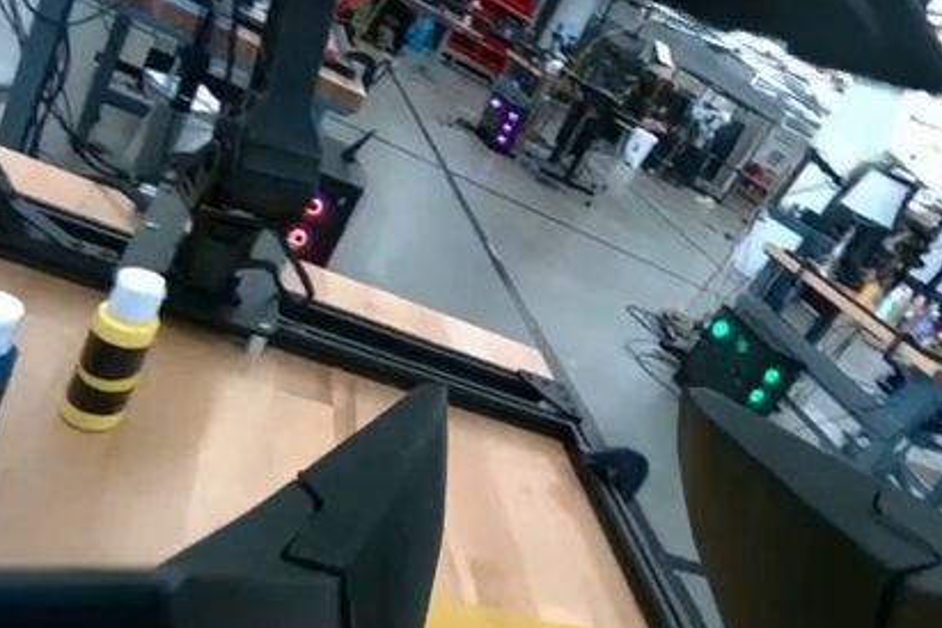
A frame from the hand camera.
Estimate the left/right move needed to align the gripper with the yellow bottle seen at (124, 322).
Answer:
left: 22.3 centimetres
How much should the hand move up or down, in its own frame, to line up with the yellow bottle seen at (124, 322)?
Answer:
down: 10.7 centimetres
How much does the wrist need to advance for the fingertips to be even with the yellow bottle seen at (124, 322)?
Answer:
28.8 centimetres
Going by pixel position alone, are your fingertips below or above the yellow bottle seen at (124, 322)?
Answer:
below
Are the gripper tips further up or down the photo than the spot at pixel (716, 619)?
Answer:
up
